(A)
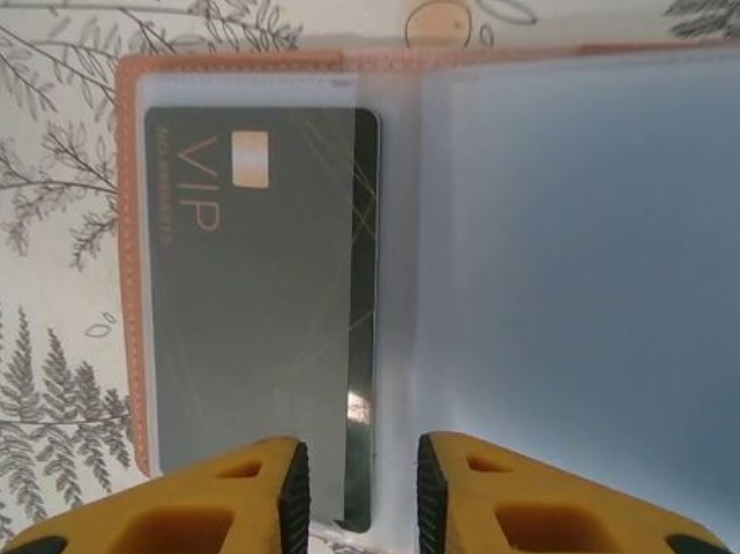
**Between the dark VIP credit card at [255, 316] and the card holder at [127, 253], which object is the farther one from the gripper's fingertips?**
The card holder

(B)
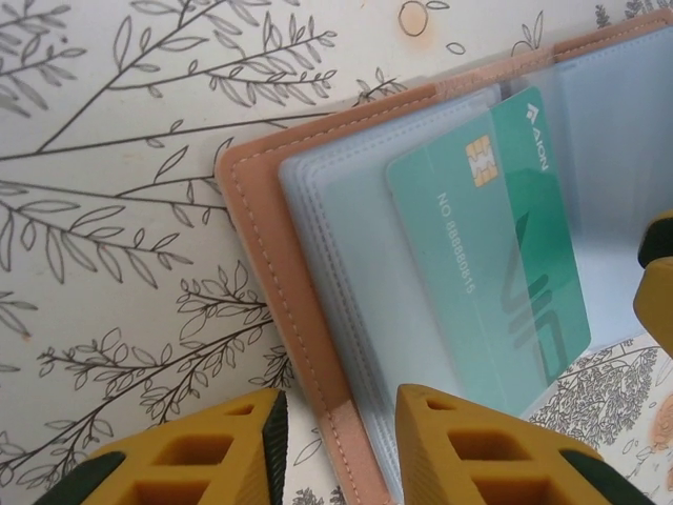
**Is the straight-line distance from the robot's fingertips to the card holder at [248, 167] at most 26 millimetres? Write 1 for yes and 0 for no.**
0

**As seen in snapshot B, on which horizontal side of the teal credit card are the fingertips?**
Left

